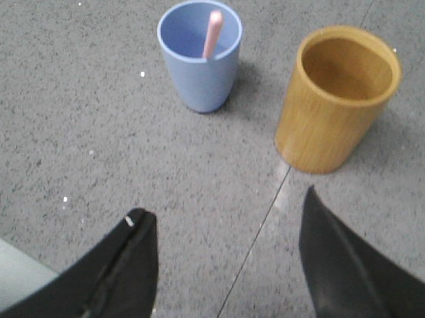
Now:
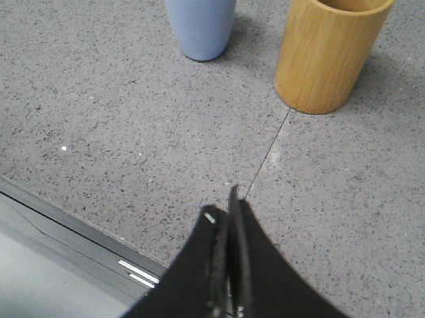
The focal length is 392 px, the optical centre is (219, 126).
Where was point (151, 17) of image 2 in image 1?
[153, 62]
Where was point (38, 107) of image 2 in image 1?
[38, 162]
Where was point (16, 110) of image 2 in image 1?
[16, 164]
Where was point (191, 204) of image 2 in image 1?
[189, 272]
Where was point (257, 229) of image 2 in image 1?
on the gripper
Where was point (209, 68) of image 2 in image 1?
[210, 120]
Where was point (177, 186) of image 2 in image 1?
[175, 252]
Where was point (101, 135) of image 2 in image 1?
[101, 194]
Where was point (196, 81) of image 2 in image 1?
[196, 135]
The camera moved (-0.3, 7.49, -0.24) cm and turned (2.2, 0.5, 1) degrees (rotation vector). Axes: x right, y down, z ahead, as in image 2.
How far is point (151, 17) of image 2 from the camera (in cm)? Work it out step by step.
Same point in image 1: (153, 62)
Lens distortion: small
Without the rotation = (153, 62) rotated by (-2.2, -0.5, -1) degrees = (149, 78)
Shift in y = 78 − 17 = 61 px
Pixels from centre = 78 − 126 = -48 px
Depth = (focal length × move down − pixels from centre × move ahead) / shift = (392 × 7.49 − (-48) × (-0.24)) / 61 = (2936.08 − 11.52) / 61 = 2924.56 / 61 = 47.9 cm
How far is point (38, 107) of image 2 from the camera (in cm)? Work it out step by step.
Same point in image 1: (38, 162)
Lens distortion: small
Without the rotation = (38, 162) rotated by (-2.2, -0.5, -1) degrees = (34, 181)
Shift in y = 181 − 107 = 74 px
Pixels from centre = 181 − 126 = 55 px
Depth = (focal length × move down − pixels from centre × move ahead) / shift = (392 × 7.49 − 55 × (-0.24)) / 74 = (2936.08 − (-13.2)) / 74 = 2949.28 / 74 = 39.9 cm
